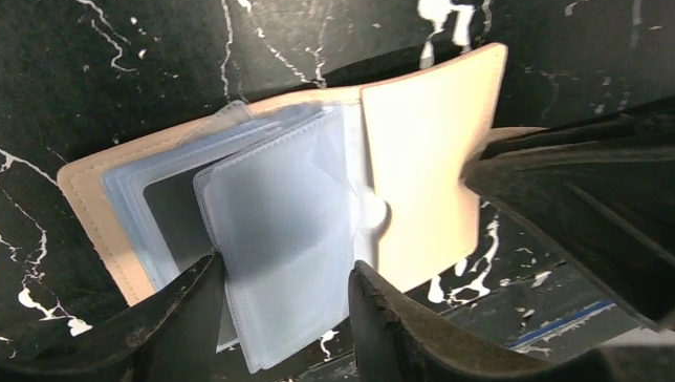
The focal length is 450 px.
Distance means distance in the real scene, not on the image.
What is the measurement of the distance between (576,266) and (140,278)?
0.505 feet

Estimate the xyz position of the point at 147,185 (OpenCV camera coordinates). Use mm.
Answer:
(-59, -2, 135)

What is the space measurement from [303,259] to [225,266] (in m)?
0.03

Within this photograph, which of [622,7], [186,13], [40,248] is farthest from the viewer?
[622,7]

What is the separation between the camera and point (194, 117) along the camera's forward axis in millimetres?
143

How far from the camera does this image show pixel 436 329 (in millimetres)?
86

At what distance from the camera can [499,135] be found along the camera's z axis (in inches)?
7.66

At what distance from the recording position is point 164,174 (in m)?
0.14

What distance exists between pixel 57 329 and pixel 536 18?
0.715 feet

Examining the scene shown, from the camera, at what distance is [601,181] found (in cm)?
15.4

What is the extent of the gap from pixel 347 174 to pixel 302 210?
0.070ft

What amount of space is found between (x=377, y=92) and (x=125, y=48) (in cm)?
8.0

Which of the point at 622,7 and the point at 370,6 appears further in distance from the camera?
the point at 622,7

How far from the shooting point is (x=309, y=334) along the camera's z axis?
0.19 metres

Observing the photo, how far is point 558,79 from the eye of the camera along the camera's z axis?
19.7cm

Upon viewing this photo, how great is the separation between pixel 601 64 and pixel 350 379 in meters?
0.21

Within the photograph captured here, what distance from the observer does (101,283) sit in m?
0.16

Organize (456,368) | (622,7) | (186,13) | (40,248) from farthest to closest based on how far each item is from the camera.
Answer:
(622,7) → (40,248) → (186,13) → (456,368)

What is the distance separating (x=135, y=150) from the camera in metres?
0.14

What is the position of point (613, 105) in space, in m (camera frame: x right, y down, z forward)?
(0.124, -0.038, 0.219)

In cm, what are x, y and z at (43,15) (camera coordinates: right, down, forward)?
(-7.7, -4.6, 11.2)

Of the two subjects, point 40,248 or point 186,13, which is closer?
point 186,13

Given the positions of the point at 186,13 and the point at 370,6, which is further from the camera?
the point at 370,6
